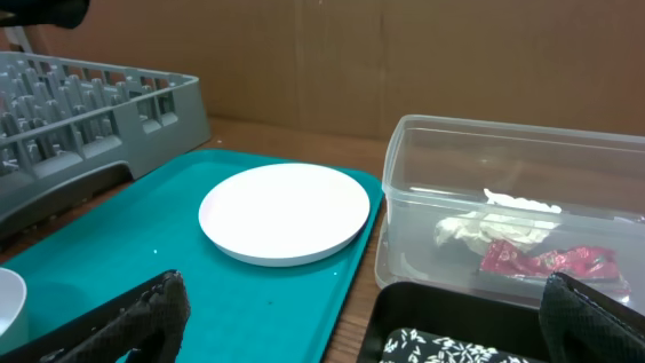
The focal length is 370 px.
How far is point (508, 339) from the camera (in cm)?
27.9
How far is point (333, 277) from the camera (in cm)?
34.6
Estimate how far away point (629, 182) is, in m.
0.425
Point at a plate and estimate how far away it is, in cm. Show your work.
Position in the image: (286, 213)
Endpoints: (199, 214), (368, 214)
Size in pixels = 368 − 199 = 169 px
Actual size ≈ 18.1 cm
Distance = focal length × actual size ÷ size in pixels = 370 × 18.1 ÷ 169 = 39.6 cm
